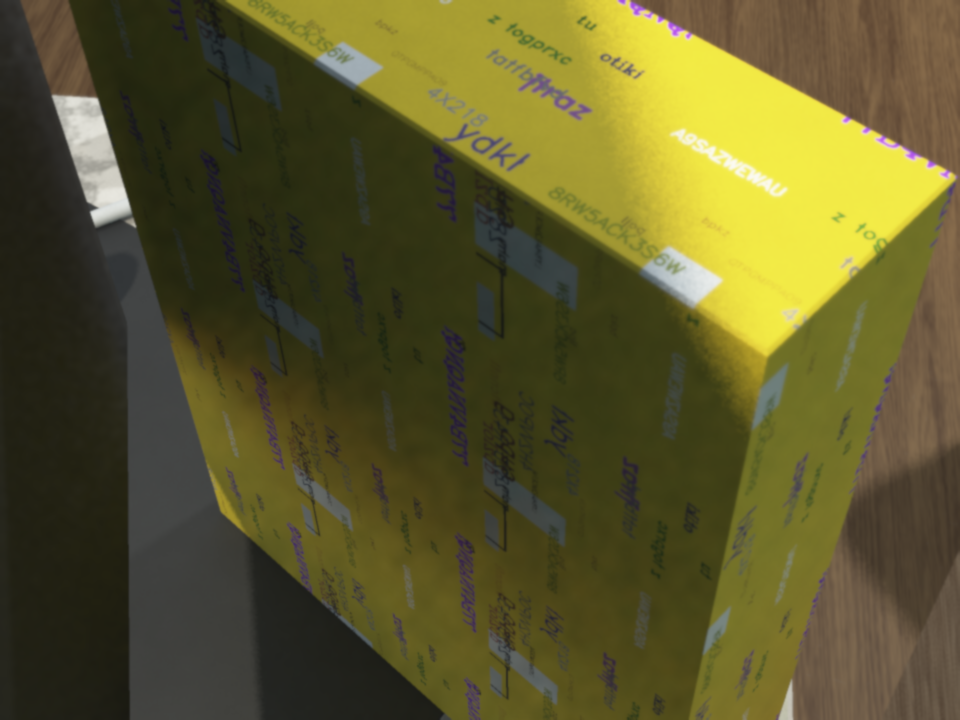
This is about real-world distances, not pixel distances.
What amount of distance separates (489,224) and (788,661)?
18.7cm

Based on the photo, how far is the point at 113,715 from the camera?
0.34 metres

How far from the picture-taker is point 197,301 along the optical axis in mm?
413

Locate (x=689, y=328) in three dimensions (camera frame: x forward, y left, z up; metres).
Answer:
(0.243, -0.036, 0.005)

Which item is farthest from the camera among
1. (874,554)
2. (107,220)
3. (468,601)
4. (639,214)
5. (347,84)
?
(874,554)

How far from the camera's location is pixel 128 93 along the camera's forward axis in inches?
14.11

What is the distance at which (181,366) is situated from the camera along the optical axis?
46.1cm

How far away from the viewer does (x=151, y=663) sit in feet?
1.62

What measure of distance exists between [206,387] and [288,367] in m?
0.07

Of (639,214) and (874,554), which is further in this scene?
(874,554)

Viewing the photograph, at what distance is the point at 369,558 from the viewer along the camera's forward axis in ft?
1.44

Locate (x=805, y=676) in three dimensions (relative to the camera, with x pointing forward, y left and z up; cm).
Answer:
(129.1, -29.9, -29.1)

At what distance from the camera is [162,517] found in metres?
0.53

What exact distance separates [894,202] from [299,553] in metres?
0.29

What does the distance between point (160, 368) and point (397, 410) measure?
24.9cm

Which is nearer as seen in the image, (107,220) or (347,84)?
(347,84)

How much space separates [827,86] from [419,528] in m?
1.55

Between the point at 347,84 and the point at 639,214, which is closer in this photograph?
the point at 639,214

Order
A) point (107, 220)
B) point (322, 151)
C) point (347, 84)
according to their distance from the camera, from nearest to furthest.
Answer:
1. point (347, 84)
2. point (322, 151)
3. point (107, 220)

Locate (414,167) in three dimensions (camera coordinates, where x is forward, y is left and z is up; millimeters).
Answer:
(277, 13, 38)

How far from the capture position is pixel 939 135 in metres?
1.75

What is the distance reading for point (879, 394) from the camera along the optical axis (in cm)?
30.3

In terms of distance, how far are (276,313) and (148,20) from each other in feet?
0.28
